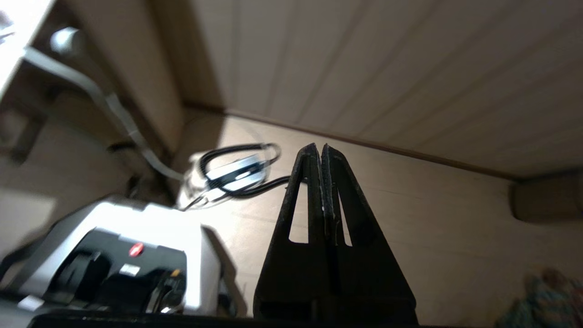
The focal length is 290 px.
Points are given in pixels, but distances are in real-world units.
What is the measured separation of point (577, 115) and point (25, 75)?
127.4 centimetres

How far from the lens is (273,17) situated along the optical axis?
0.674 metres

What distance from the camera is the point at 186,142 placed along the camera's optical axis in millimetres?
1151

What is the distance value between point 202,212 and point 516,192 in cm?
152.0

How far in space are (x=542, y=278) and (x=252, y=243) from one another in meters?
1.401

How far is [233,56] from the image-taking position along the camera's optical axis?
2.770ft

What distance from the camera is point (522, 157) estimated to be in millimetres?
1203

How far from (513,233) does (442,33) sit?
125.3 centimetres

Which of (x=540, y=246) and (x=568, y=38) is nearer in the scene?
(x=568, y=38)

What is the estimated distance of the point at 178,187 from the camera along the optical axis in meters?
1.100

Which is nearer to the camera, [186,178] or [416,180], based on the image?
[186,178]

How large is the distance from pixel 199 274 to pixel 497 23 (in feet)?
2.847

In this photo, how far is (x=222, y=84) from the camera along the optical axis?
1.003m

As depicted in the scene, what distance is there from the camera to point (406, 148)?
1287mm

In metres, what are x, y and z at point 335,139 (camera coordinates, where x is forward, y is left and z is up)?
(1.296, -0.197, 0.116)

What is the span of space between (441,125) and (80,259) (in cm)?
116.8

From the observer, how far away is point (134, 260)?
0.736 m

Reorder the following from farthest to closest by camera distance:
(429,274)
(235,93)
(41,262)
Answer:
(429,274) → (235,93) → (41,262)

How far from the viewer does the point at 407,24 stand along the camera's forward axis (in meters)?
0.630

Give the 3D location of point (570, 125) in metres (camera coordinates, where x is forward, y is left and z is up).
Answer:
(0.915, -0.888, 0.127)

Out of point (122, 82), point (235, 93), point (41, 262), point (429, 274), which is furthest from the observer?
point (429, 274)

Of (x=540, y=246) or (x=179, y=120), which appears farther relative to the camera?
(x=540, y=246)

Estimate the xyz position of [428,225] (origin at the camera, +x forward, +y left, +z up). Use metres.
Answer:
(1.305, -0.616, -0.269)
